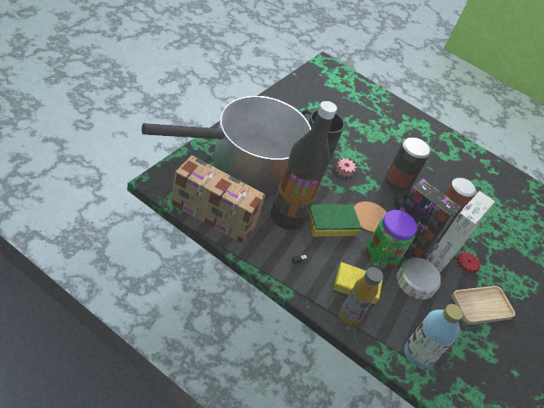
I'd like to know which is nearer the camera: the bottle located at [303, 172] or the can located at [407, 164].

bottle

Which sits further from the lens, the point at [281, 371] or the tray located at [483, 304]?

point at [281, 371]

Could you tell me how far apart the point at [294, 137] and the can located at [407, 164] really are in meters?

0.26

how much further is the point at [294, 137] than the box located at [217, 198] from the cam
I need it in meters.

0.22

Checking: how far is the point at [514, 185] from my camera right now in meters?

1.53

What's the distance to the point at [251, 144] from the camera position in meters?

1.40

Is distance camera to the point at [103, 218] smaller than 1.3 m?

No.

